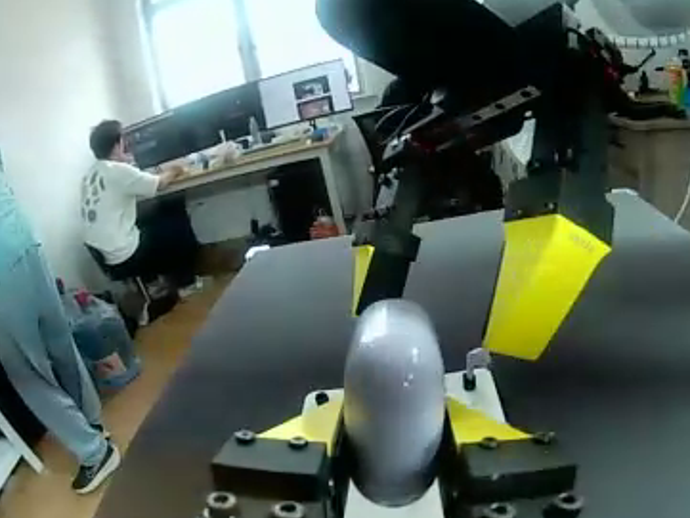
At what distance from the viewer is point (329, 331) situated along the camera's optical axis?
1.429ft

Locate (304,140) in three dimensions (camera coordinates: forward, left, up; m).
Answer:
(2.178, 0.233, 0.658)

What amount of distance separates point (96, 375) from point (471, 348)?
6.292ft

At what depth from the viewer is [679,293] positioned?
1.031ft

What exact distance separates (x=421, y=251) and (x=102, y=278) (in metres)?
2.539

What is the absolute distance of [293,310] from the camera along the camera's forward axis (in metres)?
0.495

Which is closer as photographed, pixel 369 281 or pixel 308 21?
pixel 369 281

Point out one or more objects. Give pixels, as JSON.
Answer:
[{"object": "earbud case", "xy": [394, 390]}]

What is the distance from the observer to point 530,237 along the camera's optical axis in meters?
0.096

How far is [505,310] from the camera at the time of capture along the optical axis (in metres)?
0.098

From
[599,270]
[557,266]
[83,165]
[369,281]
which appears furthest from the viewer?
[83,165]

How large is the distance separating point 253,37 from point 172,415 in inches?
110.25

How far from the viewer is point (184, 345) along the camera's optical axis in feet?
6.308

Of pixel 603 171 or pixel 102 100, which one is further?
pixel 102 100

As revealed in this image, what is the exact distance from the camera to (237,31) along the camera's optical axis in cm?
249.3

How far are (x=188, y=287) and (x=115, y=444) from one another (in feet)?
3.994

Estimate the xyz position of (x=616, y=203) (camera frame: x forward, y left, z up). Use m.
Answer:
(0.546, -0.441, 0.090)

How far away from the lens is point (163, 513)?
0.813 feet
